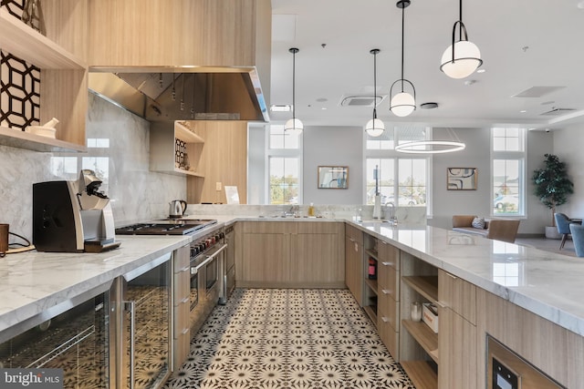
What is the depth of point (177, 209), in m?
3.559
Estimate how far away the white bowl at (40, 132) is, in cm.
154.1
